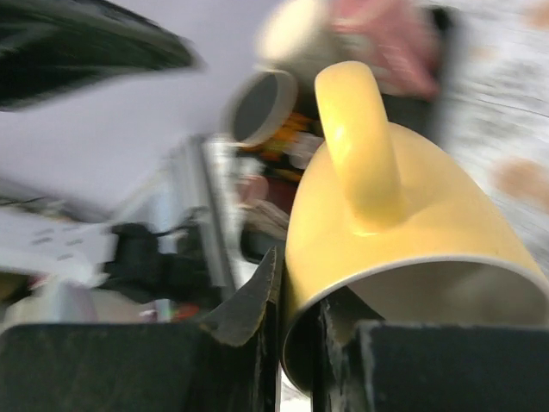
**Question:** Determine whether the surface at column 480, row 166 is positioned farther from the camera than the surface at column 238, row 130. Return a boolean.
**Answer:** False

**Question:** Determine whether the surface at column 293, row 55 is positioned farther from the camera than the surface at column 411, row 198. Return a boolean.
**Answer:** True

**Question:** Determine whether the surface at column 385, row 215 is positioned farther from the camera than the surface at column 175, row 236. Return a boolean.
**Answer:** False

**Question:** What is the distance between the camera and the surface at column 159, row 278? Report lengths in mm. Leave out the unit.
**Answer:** 473

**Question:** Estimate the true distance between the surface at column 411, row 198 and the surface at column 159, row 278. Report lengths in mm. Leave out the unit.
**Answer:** 423

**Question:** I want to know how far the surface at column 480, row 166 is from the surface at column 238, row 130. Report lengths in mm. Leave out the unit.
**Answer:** 254

